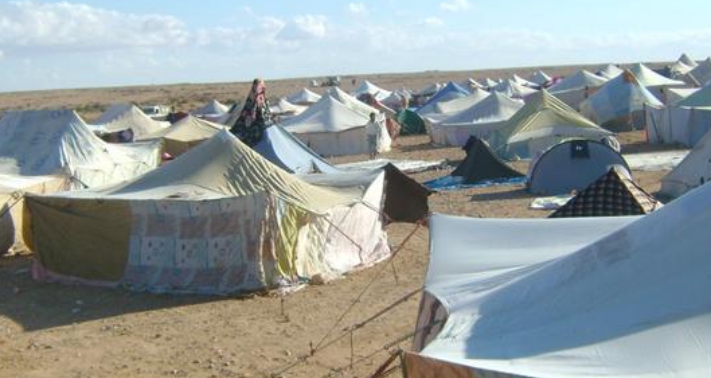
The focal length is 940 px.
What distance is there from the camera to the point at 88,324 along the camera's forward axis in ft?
41.2

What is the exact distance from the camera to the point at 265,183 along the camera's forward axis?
47.9 ft

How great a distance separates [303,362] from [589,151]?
13.4 meters

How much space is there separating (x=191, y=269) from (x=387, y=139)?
75.4 feet

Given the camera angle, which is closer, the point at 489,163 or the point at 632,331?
the point at 632,331

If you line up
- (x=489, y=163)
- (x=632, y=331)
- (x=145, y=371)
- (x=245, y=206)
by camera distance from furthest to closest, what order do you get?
(x=489, y=163) > (x=245, y=206) > (x=145, y=371) > (x=632, y=331)

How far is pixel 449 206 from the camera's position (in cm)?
2089

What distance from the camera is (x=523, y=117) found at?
1132 inches

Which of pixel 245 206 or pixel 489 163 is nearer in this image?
pixel 245 206

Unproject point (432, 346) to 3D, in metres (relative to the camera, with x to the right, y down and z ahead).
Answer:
(0.53, 1.08, 6.48)

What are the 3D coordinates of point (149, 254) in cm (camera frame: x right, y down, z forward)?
(-311, 100, 1431)

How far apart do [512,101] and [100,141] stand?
16.8 meters

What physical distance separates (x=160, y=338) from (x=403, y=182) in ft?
26.1

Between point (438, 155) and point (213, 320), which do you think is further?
point (438, 155)

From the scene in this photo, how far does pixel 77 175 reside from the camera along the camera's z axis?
71.0 feet

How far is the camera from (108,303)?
1362cm

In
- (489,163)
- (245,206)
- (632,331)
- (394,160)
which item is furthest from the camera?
(394,160)

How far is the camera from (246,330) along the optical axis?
469 inches

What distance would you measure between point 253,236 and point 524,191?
10325 millimetres

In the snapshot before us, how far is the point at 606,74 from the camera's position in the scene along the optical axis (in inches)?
2222

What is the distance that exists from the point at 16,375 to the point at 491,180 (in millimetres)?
15862

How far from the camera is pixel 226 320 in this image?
12402 mm

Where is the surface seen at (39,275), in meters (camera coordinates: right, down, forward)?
(-5.07, 1.38, 15.21)
